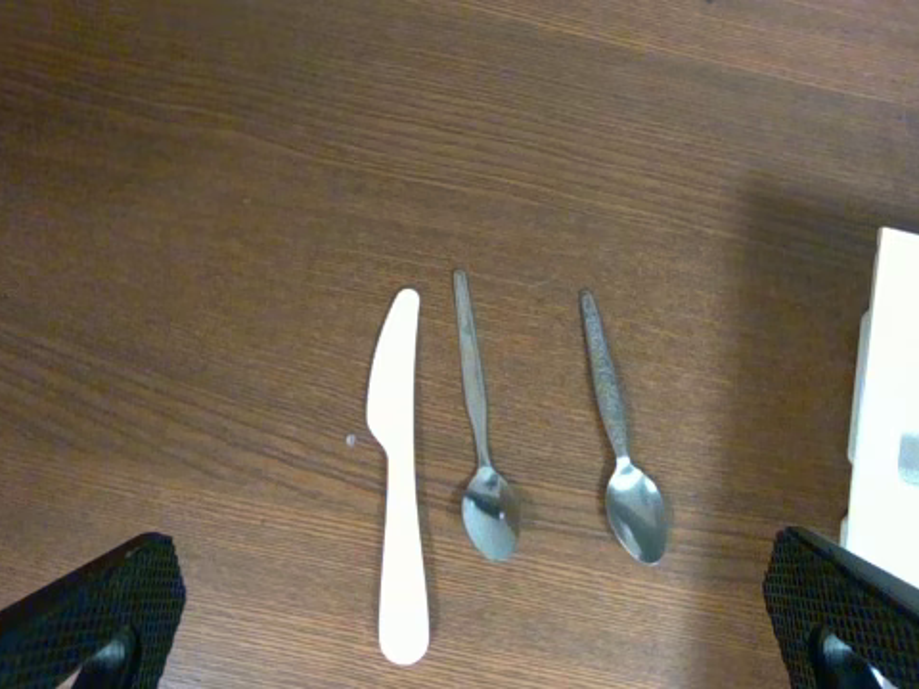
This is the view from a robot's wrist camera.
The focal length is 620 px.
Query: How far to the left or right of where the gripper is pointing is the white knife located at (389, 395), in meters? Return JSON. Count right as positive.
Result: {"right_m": -0.043}
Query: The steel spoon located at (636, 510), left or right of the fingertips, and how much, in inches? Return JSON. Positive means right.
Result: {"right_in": 3.0}
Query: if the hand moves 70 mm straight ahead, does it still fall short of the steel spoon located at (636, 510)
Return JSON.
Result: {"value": true}
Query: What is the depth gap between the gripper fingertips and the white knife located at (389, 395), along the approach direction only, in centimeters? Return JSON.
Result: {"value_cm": 19.2}
